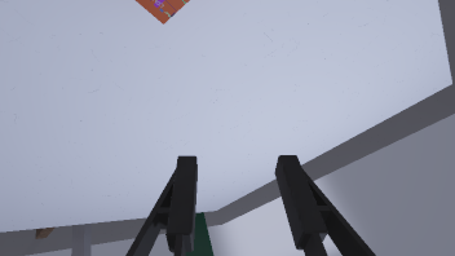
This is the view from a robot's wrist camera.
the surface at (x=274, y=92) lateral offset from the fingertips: right: 120 mm
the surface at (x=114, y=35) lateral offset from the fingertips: left: 129 mm
